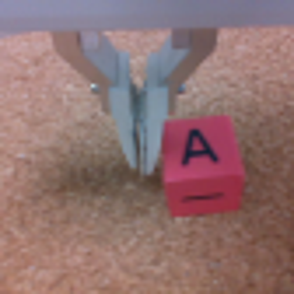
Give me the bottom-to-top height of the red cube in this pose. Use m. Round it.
As it sits, the red cube is 0.04 metres tall.
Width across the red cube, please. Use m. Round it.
A grasp on the red cube requires a jaw opening of about 0.03 metres.
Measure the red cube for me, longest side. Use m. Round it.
Physically, the red cube is about 0.05 metres in length.
